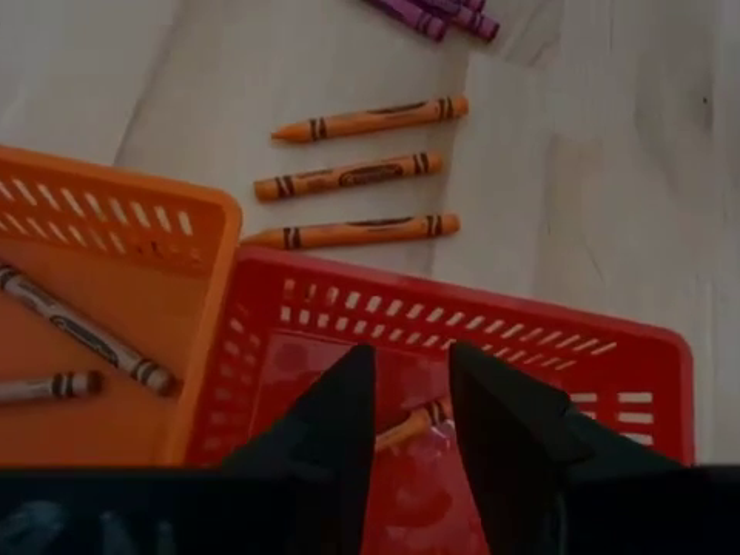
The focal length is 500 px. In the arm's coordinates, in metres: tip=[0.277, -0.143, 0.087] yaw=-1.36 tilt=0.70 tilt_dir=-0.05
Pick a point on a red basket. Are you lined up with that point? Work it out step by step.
Red basket: pixel (310, 306)
Spot straight below the gripper: (349, 404)
Offset right in the image ≈ -0.019 m
Offset up in the image ≈ 0.031 m
Image right, in the arm's axes = (cos(yaw), sin(yaw)) = (cos(-1.36), sin(-1.36)) = (0.209, -0.978)
Image up, in the arm's axes = (-sin(yaw), cos(yaw)) = (0.978, 0.209)
Move = offset right × image right + offset up × image up = -0.019 × (0.209, -0.978) + 0.031 × (0.978, 0.209) = (0.026, 0.025) m
Target = tip + move = (0.277, -0.143) + (0.026, 0.025) = (0.303, -0.118) m
Length of the move = √(0.026² + 0.025²) = 0.036 m
Lined up (within 0.02 m)? 0.036 ≥ 0.02, so no
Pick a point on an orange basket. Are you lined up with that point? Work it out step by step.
Orange basket: pixel (121, 238)
Spot straight below the gripper: (349, 404)
Offset right in the image ≈ -0.087 m
Offset up in the image ≈ 0.054 m
Image right, in the arm's axes = (cos(yaw), sin(yaw)) = (cos(-1.36), sin(-1.36)) = (0.209, -0.978)
Image up, in the arm's axes = (-sin(yaw), cos(yaw)) = (0.978, 0.209)
Move = offset right × image right + offset up × image up = -0.087 × (0.209, -0.978) + 0.054 × (0.978, 0.209) = (0.035, 0.096) m
Target = tip + move = (0.277, -0.143) + (0.035, 0.096) = (0.312, -0.047) m
Length of the move = √(0.035² + 0.096²) = 0.102 m
Lined up (within 0.02 m)? 0.102 ≥ 0.02, so no
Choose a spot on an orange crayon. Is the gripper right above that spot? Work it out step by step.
Orange crayon: pixel (443, 108)
Spot straight below the gripper: (349, 404)
Offset right in the image ≈ 0.041 m
Offset up in the image ≈ 0.134 m
Image right, in the arm's axes = (cos(yaw), sin(yaw)) = (cos(-1.36), sin(-1.36)) = (0.209, -0.978)
Image up, in the arm's axes = (-sin(yaw), cos(yaw)) = (0.978, 0.209)
Move = offset right × image right + offset up × image up = 0.041 × (0.209, -0.978) + 0.134 × (0.978, 0.209) = (0.140, -0.012) m
Target = tip + move = (0.277, -0.143) + (0.140, -0.012) = (0.417, -0.155) m
Length of the move = √(0.140² + (-0.012)²) = 0.141 m
Lined up (within 0.02 m)? 0.141 ≥ 0.02, so no
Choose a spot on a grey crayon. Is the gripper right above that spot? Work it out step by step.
Grey crayon: pixel (2, 275)
Spot straight below the gripper: (349, 404)
Offset right in the image ≈ -0.130 m
Offset up in the image ≈ 0.043 m
Image right, in the arm's axes = (cos(yaw), sin(yaw)) = (cos(-1.36), sin(-1.36)) = (0.209, -0.978)
Image up, in the arm's axes = (-sin(yaw), cos(yaw)) = (0.978, 0.209)
Move = offset right × image right + offset up × image up = -0.130 × (0.209, -0.978) + 0.043 × (0.978, 0.209) = (0.015, 0.136) m
Target = tip + move = (0.277, -0.143) + (0.015, 0.136) = (0.292, -0.007) m
Length of the move = √(0.015² + 0.136²) = 0.137 m
Lined up (within 0.02 m)? 0.137 ≥ 0.02, so no
